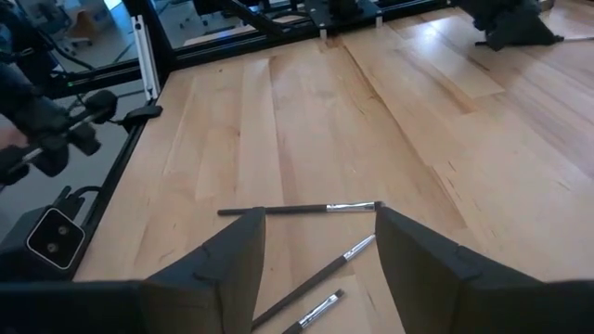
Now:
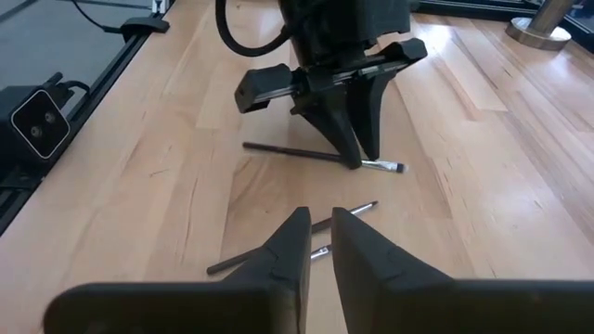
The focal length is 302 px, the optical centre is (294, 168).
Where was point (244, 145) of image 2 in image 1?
[242, 208]
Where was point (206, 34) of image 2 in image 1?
[195, 106]
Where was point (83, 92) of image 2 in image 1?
[96, 193]
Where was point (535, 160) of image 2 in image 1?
[549, 135]
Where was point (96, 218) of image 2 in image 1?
hidden
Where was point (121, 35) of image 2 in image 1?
[124, 129]
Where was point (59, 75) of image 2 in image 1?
[68, 188]
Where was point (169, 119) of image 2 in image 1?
[171, 198]
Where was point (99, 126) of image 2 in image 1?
[111, 222]
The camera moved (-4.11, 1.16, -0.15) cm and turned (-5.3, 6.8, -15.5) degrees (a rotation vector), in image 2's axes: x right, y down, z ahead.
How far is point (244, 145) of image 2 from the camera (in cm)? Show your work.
Match in image 1: (242, 208)
Lens distortion: small
With the camera's turn undone = (242, 208) rotated by (5.3, -6.8, 15.5) degrees = (200, 160)
Shift in x = 200 - 244 = -44 px
Pixels from centre = 200 - 294 = -94 px
Depth = (focal length · move right - pixels from centre · move ahead) / shift = (302 · (-4.11) - (-94) · (-0.15)) / (-44) = (-1241.22 - 14.1) / (-44) = -1255.32 / (-44) = 28.5 cm
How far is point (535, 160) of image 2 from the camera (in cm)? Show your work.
Match in image 1: (549, 135)
Lens distortion: small
With the camera's turn undone = (549, 135) rotated by (5.3, -6.8, 15.5) degrees = (497, 170)
Shift in x = 497 - 535 = -38 px
Pixels from centre = 497 - 294 = 203 px
Depth = (focal length · move right - pixels from centre · move ahead) / shift = (302 · (-4.11) - 203 · (-0.15)) / (-38) = (-1241.22 - (-30.45)) / (-38) = -1210.77 / (-38) = 31.9 cm
